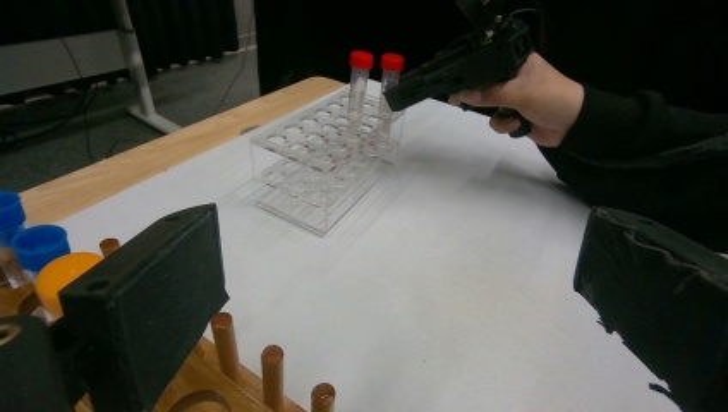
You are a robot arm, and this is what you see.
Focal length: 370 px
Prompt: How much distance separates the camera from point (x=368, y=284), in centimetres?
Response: It's roughly 29.8 centimetres from the lens.

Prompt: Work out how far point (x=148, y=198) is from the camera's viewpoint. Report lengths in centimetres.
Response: Around 35.3 centimetres.

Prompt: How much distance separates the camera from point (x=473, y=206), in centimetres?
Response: 39.4 centimetres.

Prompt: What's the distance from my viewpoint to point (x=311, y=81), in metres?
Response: About 0.686 metres from the camera.

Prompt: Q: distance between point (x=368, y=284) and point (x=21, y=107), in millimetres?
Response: Just about 2174 millimetres.

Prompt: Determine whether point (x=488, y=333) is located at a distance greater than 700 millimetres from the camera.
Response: Nope.

